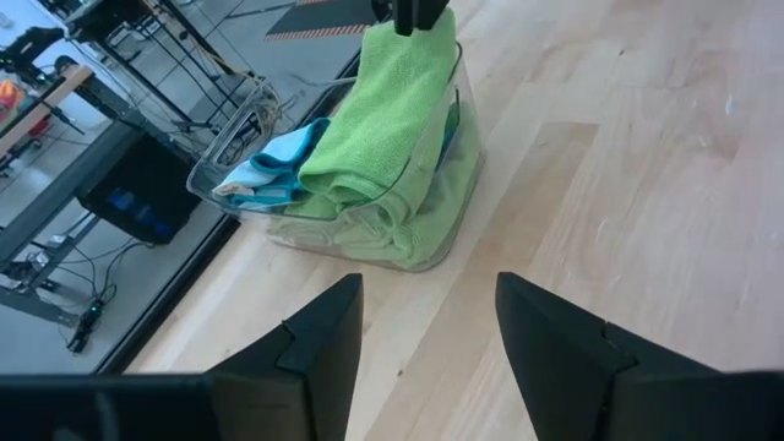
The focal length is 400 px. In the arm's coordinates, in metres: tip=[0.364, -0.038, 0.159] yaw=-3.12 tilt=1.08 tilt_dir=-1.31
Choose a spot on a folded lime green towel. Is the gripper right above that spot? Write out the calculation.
Folded lime green towel: at (379, 110)
Where the gripper would land: (529, 425)
Error right in the picture: about -0.057 m
Error up in the picture: about 0.213 m
Picture right, in the arm's axes = (cos(yaw), sin(yaw)) = (cos(-3.12), sin(-3.12)) = (-1.000, -0.022)
Picture up, in the arm's axes = (-sin(yaw), cos(yaw)) = (0.022, -1.000)
Move = error right * picture right + error up * picture up = -0.057 * (-1.000, -0.022) + 0.213 * (0.022, -1.000) = (0.062, -0.212) m
New position = tip + move = (0.364, -0.038) + (0.062, -0.212) = (0.426, -0.250) m
Length of the move = sqrt(0.062^2 + (-0.212)^2) = 0.221 m
Lined up (within 0.02 m)? 0.221 >= 0.02, so no
